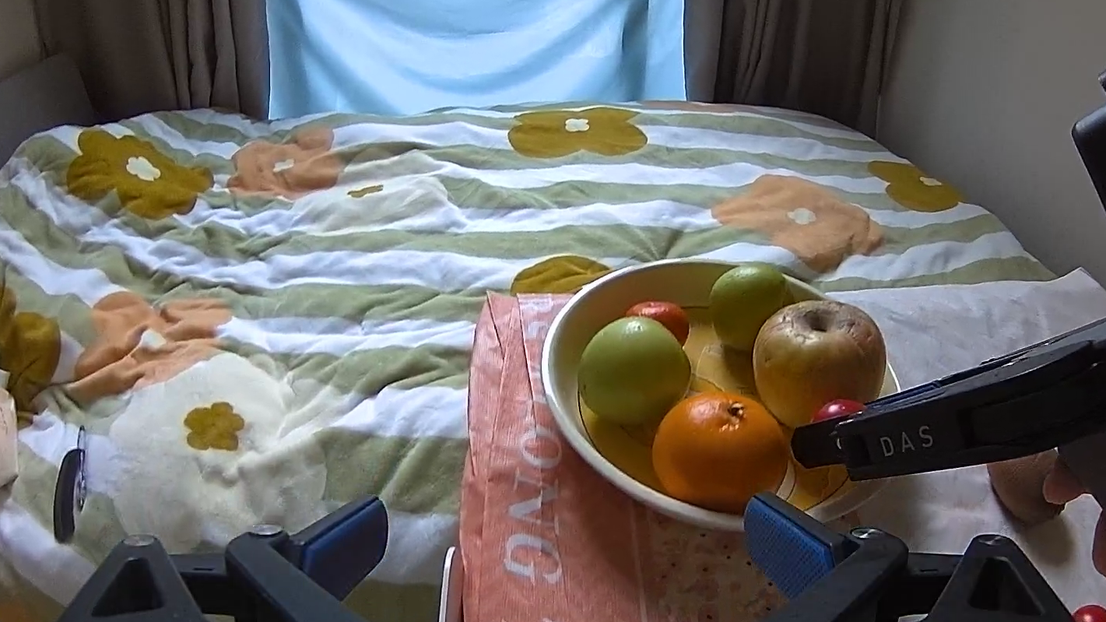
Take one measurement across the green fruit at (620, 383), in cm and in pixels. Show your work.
Physical size: about 5.4 cm
Endpoints: (594, 410), (671, 333)
Size in pixels = sqrt((671 - 594)^2 + (410 - 333)^2) = 109 px
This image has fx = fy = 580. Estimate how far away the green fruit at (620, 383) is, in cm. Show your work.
Depth = focal length * physical size / size in pixels = 580 * 5.4 / 109 = 28.7 cm
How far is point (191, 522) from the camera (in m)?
0.46
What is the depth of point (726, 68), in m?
1.42
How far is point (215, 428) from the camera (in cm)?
53.0
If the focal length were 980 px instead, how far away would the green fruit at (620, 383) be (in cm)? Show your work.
Depth = focal length * physical size / size in pixels = 980 * 5.4 / 109 = 48.6 cm
